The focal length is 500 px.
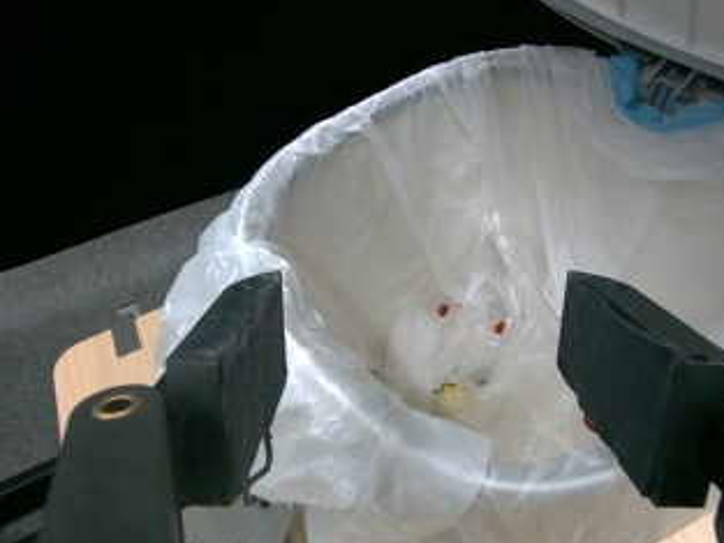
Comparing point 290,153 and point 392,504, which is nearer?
point 392,504

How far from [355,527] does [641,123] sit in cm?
20.3

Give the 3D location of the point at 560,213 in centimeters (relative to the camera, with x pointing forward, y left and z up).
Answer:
(29.3, -11.8, 3.4)

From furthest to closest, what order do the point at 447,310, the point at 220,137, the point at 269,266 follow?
the point at 220,137 > the point at 447,310 > the point at 269,266

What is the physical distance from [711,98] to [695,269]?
79 mm

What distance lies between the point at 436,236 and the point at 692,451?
26.4cm

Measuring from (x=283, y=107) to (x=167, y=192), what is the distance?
1.056ft

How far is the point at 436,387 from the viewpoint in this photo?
1.126ft

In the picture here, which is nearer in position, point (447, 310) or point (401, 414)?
point (401, 414)

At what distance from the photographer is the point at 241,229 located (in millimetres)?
191

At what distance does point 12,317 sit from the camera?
1299mm

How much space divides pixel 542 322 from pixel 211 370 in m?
0.304

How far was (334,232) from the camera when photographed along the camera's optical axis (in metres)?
0.268

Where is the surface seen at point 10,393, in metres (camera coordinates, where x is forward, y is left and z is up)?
(1.164, 0.804, -0.281)

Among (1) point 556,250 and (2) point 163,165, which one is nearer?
(1) point 556,250

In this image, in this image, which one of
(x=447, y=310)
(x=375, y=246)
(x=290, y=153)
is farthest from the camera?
(x=447, y=310)

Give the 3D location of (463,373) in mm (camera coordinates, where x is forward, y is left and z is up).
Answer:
(345, -71, -70)

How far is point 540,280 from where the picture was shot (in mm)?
327

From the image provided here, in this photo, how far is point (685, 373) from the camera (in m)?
0.065

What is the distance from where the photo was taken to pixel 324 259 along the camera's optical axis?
0.275 meters

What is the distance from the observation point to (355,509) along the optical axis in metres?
0.143

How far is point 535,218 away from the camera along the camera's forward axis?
0.308 meters

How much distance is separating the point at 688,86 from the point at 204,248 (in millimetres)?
214
